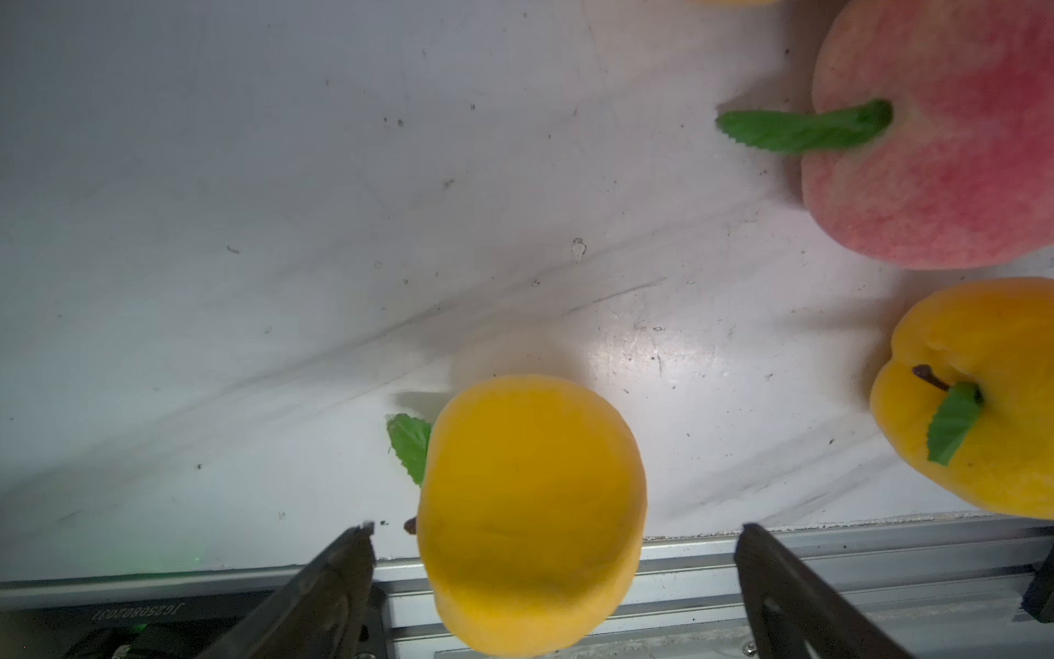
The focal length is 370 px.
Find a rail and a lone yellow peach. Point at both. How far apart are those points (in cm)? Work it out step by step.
Rail: pixel (856, 548), depth ≈ 21.3 cm
Lone yellow peach: pixel (530, 502), depth ≈ 9.3 cm
Difference in the image plane ≈ 19.8 cm
Depth difference = 21.3 - 9.3 = 12.0 cm
Distance = √(difference in the image plane² + depth difference²) = √(19.8² + 12.0²) = 23.2 cm
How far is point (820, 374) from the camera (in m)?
0.168
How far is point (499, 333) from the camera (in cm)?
14.4
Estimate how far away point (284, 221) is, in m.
0.122
